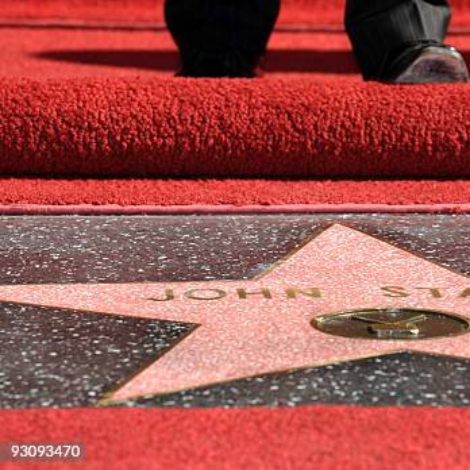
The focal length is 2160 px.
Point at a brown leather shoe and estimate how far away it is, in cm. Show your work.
Location: (431, 66)
Edges: (396, 68), (466, 65)
Apparent size = sqrt((466 - 396)^2 + (68 - 65)^2) = 70 px
Real size: about 9.9 cm
Distance = focal length * real size / apparent size = 2160 * 9.9 / 70 = 305.5 cm
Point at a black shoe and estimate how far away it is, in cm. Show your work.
Location: (220, 65)
Edges: (181, 65), (259, 65)
Apparent size = 259 - 181 = 78 px
Real size: about 12.2 cm
Distance = focal length * real size / apparent size = 2160 * 12.2 / 78 = 337.8 cm
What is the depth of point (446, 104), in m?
2.85
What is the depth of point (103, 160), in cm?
283.8
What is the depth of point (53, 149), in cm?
282.4
